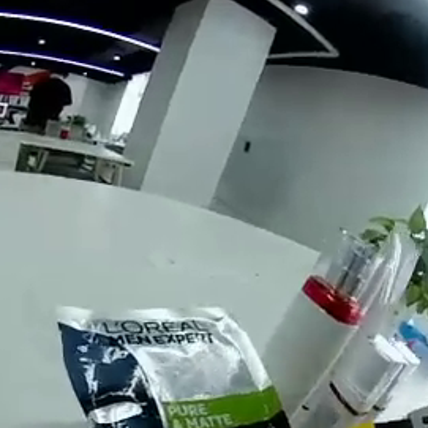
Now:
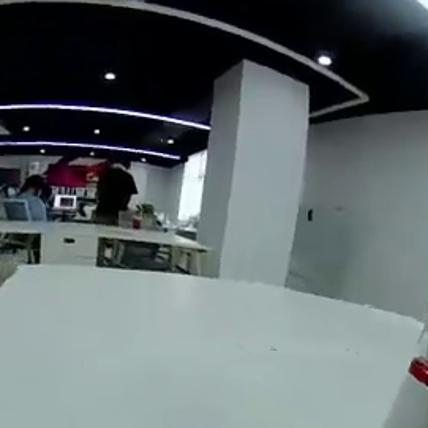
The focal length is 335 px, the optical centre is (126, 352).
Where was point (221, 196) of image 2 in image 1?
[157, 117]
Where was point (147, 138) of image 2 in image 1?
[93, 53]
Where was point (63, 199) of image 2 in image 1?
out of view
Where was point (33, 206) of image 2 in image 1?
out of view
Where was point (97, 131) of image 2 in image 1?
[41, 42]
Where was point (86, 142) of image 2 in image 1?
[28, 52]
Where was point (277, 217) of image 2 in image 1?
[211, 143]
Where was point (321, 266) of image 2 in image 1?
[250, 198]
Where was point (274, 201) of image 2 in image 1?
[211, 128]
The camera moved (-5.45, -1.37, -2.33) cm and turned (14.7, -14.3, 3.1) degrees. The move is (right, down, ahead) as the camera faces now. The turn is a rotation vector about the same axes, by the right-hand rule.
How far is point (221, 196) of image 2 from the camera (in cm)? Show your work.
Match in image 1: (157, 117)
Lens distortion: too large to triangulate
Estimated depth ≈ 245.2 cm
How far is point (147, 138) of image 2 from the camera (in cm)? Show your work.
Match in image 1: (93, 53)
Lens distortion: too large to triangulate
Estimated depth ≈ 473.6 cm
